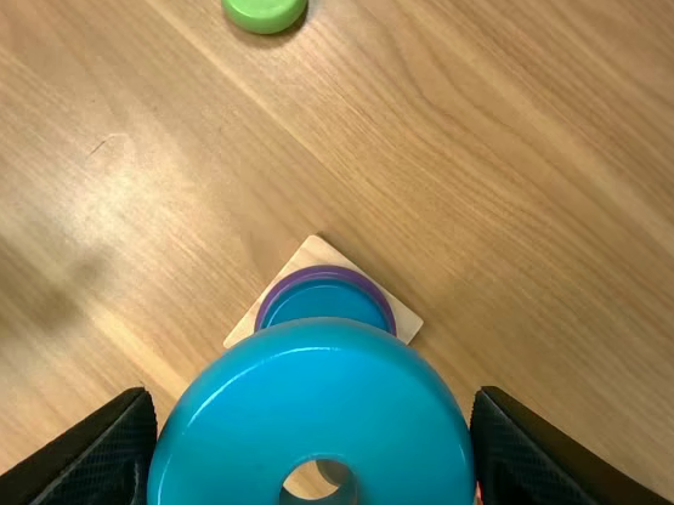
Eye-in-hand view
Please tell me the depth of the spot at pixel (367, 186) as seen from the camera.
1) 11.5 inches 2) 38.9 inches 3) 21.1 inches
1
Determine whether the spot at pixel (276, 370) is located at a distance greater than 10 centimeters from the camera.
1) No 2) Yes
1
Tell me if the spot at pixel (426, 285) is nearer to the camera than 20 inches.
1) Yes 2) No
1
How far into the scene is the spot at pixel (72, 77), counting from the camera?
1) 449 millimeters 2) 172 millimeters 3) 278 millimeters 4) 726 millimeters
3
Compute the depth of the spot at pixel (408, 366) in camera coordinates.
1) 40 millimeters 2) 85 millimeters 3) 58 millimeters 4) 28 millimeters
2
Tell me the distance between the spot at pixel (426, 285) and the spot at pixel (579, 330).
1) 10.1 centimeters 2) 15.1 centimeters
1
